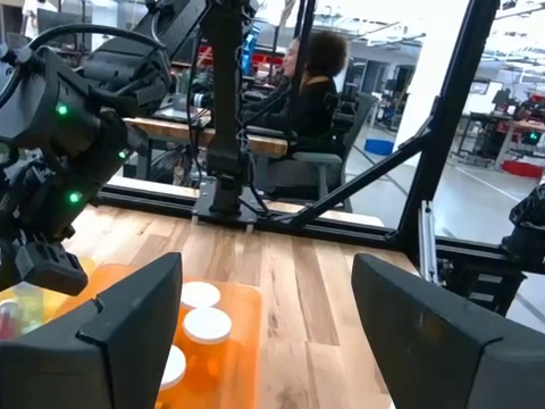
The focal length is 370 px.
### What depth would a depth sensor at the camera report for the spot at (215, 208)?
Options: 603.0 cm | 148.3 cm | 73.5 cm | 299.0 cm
73.5 cm

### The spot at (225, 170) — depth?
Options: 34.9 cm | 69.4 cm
69.4 cm

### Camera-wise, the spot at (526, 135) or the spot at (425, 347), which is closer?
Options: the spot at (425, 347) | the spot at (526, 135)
the spot at (425, 347)

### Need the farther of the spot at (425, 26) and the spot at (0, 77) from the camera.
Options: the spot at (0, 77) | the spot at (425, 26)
the spot at (425, 26)

